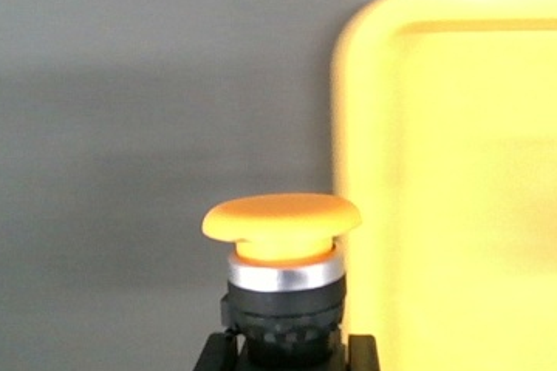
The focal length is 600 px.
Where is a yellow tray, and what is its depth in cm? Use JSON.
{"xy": [511, 121], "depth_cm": 31.7}
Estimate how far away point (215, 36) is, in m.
0.308
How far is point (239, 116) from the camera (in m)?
0.324
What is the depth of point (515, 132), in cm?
31.9
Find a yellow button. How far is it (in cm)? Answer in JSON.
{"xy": [291, 226], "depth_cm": 13.6}
